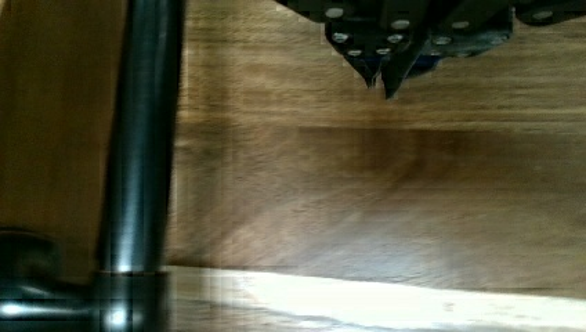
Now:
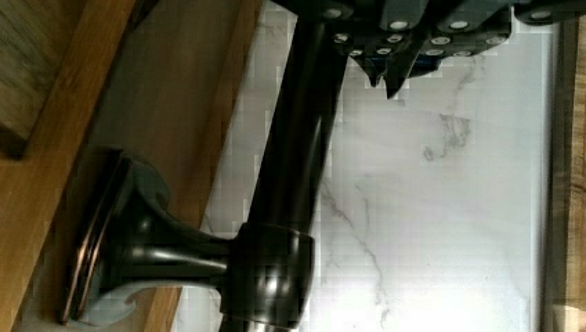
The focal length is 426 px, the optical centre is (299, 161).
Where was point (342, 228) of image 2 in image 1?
out of view
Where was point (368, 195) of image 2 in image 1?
out of view
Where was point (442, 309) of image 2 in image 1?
out of view
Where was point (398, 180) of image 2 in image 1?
out of view
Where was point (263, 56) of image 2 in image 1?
out of view
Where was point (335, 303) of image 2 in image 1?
out of view
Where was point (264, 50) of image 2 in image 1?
out of view
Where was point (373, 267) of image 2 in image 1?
out of view
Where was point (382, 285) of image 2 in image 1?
out of view
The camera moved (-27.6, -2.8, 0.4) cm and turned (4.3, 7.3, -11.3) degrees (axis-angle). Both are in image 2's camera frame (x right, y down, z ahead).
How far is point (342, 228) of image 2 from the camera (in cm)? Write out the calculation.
Match in image 1: out of view, so can't triangulate
Depth ≈ 20.6 cm
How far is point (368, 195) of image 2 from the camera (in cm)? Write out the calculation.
Match in image 1: out of view, so can't triangulate
Depth ≈ 21.1 cm
